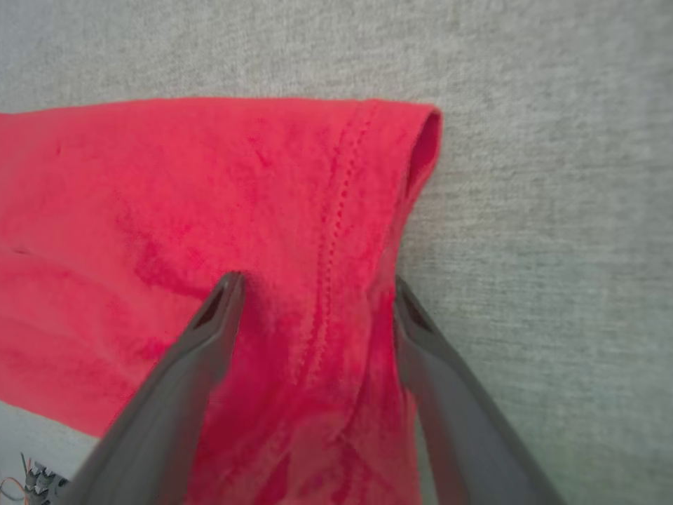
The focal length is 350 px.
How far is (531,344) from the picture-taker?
0.089 m

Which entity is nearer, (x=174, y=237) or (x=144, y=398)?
(x=144, y=398)

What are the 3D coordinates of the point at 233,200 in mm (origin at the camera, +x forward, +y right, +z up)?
(106, -33, 16)

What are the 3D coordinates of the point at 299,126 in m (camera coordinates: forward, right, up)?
(0.094, -0.010, 0.035)

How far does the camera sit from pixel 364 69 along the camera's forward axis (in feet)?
0.307

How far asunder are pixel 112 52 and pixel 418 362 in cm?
15.1

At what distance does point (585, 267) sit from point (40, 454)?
0.279 metres

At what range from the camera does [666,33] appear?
75 mm

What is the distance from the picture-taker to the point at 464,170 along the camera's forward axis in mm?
89

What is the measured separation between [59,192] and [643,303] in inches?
7.32

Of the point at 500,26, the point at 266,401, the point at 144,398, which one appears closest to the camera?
the point at 144,398

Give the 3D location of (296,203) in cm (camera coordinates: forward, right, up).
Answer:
(9.8, -1.2, 1.4)

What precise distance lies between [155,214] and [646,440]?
15.0cm

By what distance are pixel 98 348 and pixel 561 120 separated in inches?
6.66

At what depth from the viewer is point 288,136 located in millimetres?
96

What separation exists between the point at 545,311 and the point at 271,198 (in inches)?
3.01

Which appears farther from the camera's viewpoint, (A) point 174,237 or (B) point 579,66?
(A) point 174,237

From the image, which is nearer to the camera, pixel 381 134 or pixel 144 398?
pixel 144 398

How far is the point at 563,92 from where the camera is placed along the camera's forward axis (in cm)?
8.1

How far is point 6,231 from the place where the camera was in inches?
5.22

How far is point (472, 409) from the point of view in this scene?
0.068 meters

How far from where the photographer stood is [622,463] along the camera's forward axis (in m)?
0.086

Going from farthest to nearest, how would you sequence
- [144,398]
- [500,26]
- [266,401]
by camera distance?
[266,401] → [500,26] → [144,398]
